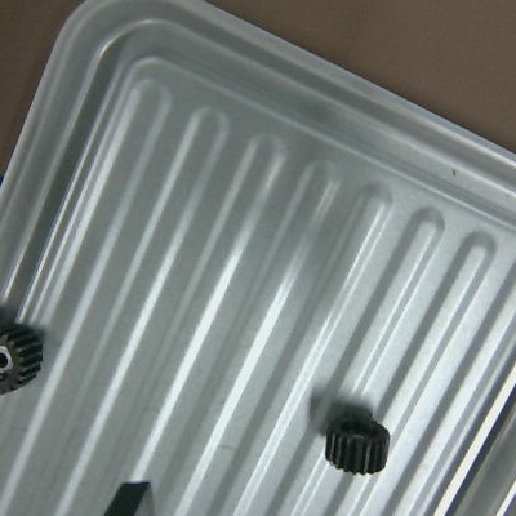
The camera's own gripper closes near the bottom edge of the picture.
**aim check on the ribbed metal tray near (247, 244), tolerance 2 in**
no

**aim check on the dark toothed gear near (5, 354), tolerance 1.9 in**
no

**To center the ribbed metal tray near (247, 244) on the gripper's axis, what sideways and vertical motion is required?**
Move the gripper 1.0 in left and 2.5 in up.

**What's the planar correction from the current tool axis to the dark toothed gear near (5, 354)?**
Move 4.1 in left and 1.1 in up.

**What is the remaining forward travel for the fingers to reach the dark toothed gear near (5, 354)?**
1.6 in along the approach axis.

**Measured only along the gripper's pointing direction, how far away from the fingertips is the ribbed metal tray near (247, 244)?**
The ribbed metal tray near (247, 244): 2.0 in.

